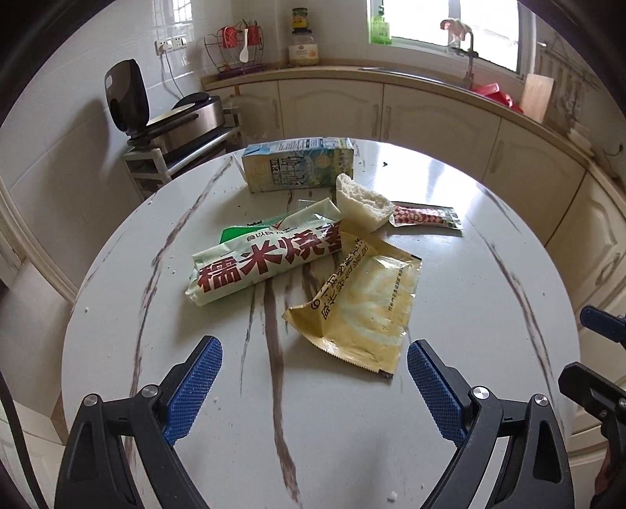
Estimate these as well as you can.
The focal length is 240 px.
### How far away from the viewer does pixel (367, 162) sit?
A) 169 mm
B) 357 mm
B)

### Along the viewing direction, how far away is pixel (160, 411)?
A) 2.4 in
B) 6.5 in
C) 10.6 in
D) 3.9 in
A)

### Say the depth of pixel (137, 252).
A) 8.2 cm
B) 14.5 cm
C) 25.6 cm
C)

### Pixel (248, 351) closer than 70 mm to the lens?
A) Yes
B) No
B)

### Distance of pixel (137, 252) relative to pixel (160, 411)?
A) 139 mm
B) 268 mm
B)

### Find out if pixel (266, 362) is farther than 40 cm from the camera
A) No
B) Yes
A)

